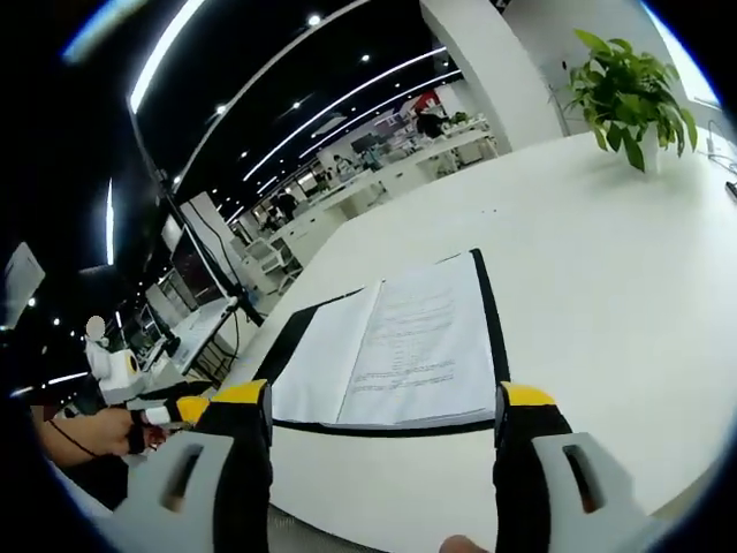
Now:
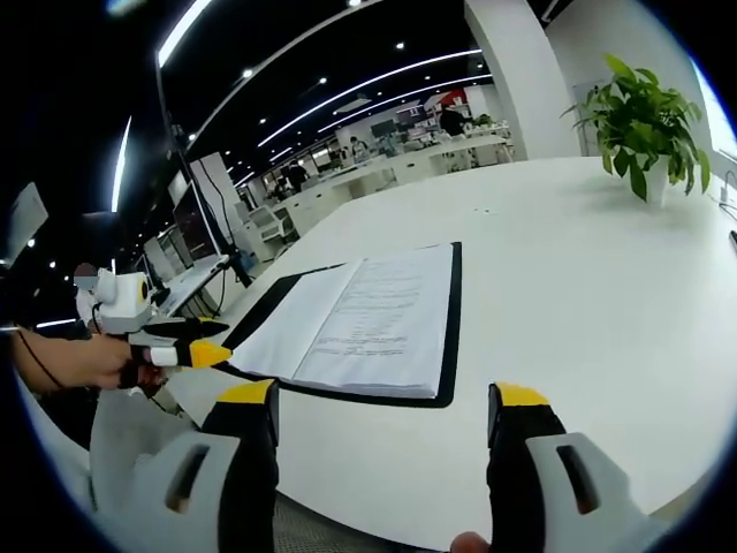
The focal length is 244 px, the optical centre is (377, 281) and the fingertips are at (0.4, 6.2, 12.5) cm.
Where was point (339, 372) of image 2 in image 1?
[389, 409]
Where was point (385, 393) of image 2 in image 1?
[446, 423]
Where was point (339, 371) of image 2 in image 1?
[389, 408]
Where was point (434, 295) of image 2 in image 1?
[469, 310]
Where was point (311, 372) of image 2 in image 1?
[358, 414]
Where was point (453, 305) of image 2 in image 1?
[490, 318]
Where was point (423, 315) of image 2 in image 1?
[463, 333]
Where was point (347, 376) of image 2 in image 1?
[399, 412]
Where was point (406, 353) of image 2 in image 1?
[457, 378]
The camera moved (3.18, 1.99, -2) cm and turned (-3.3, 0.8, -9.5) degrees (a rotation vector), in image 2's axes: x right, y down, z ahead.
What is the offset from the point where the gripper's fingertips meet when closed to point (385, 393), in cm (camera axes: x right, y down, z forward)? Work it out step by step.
In image 1: (446, 423)
Lens distortion: too large to triangulate
Estimated depth ≈ 22.8 cm
Right of the camera ≈ 0.8 cm
Down from the camera ≈ 11.3 cm
Offset = (right, down, depth) − fingertips = (0.8, 11.3, 22.8) − (0.4, 6.2, 12.5) = (0.4, 5.1, 10.3) cm
Is that point where the fingertips would close? no
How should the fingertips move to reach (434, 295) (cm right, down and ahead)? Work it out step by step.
In image 1: (469, 310)
Lens distortion: too large to triangulate
Estimated depth ≈ 32.7 cm
Right of the camera ≈ 7.8 cm
Down from the camera ≈ 1.9 cm
Offset = (right, down, depth) − fingertips = (7.8, 1.9, 32.7) − (0.4, 6.2, 12.5) = (7.4, -4.3, 20.2) cm
Is that point where the fingertips would close? no
